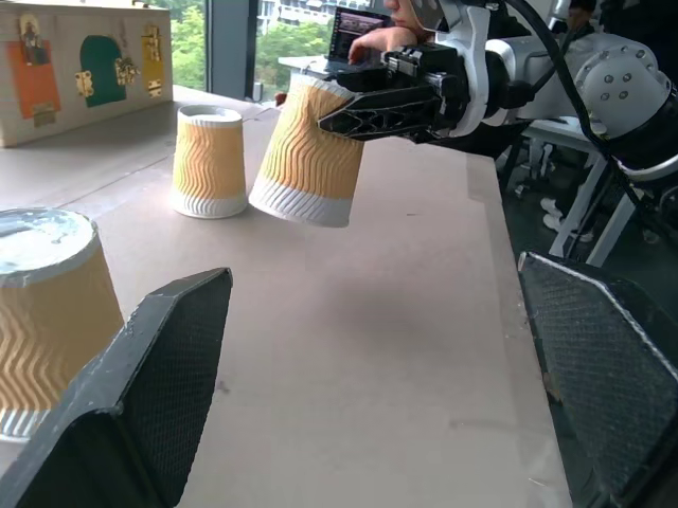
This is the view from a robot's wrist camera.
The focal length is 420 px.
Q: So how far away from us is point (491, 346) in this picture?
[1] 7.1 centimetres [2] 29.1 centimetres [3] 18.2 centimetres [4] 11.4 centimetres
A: 2
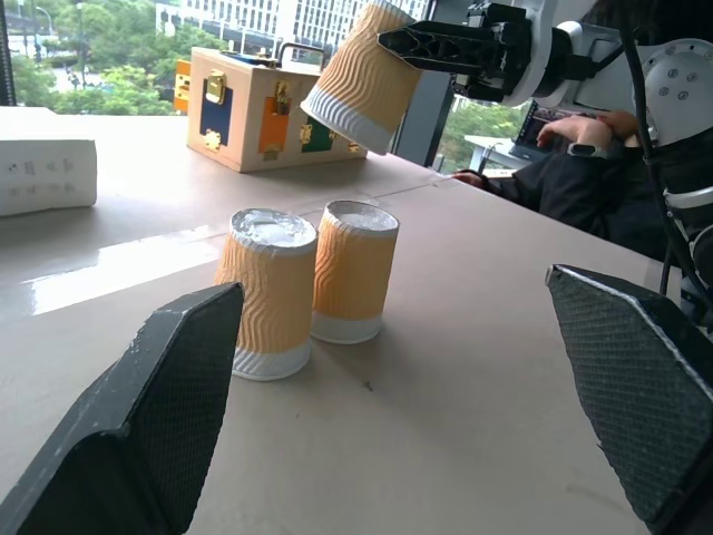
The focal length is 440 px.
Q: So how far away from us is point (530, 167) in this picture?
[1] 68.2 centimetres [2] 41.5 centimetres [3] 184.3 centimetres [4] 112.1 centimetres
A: 4
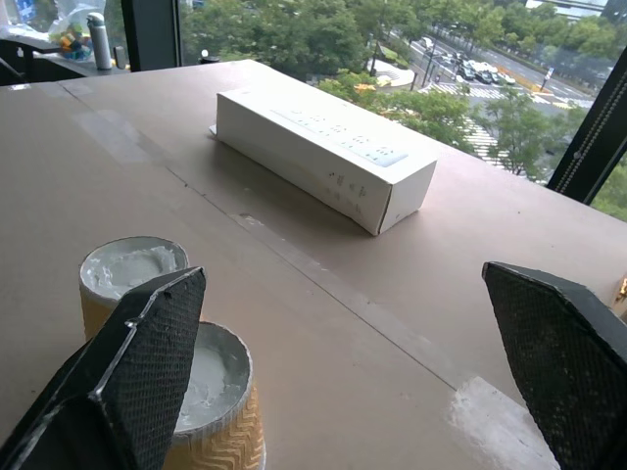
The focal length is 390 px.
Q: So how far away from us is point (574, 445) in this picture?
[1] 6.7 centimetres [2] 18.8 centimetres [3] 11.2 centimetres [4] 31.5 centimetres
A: 1
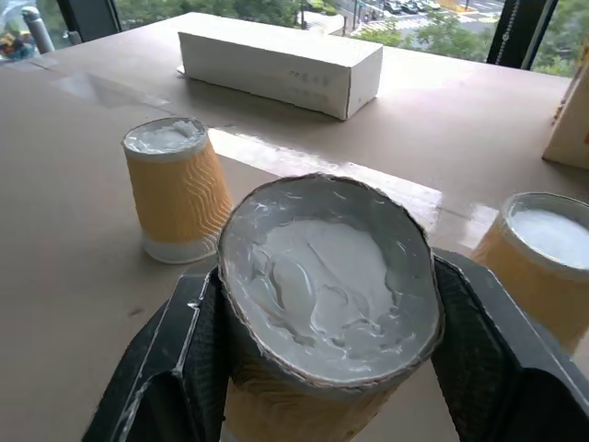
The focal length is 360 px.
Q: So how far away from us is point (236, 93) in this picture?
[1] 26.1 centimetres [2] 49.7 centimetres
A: 2
